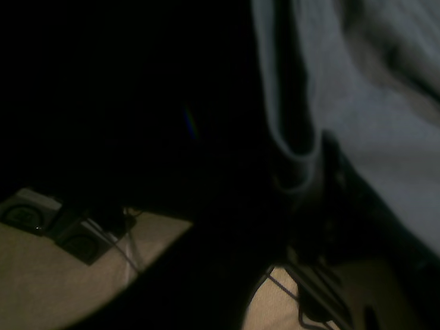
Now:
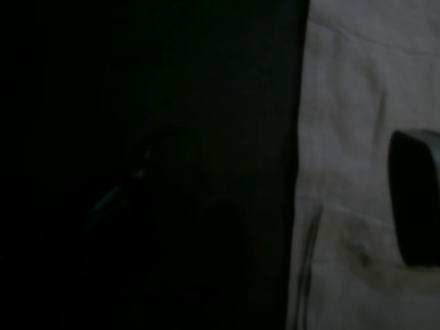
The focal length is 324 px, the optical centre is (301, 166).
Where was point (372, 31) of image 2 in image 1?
out of view
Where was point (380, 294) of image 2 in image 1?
[344, 75]
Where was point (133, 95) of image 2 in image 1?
out of view
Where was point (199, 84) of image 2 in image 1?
out of view
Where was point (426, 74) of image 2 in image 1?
out of view
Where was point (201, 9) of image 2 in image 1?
out of view
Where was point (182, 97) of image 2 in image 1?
out of view
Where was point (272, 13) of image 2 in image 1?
out of view
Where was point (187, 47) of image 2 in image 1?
out of view
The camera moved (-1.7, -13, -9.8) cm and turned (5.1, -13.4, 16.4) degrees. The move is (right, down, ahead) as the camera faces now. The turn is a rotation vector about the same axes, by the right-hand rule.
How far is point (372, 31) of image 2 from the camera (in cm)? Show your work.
Same point in image 1: out of view, so can't triangulate
Depth: about 25.0 cm
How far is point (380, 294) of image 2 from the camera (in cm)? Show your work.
Same point in image 1: (344, 75)
Lens distortion: small
Corrected for the turn = (344, 75) rotated by (-5.1, 13.4, -16.4) degrees = (397, 82)
Disparity in y = 82 - 294 = -212 px
Pixels from centre = 82 - 166 = -84 px
Depth = (focal length * move down - pixels from centre * move ahead) / disparity = (324 * (-13) - (-84) * (-9.8)) / (-212) = (-4212 - 823.2) / (-212) = -5035.2 / (-212) = 23.8 cm
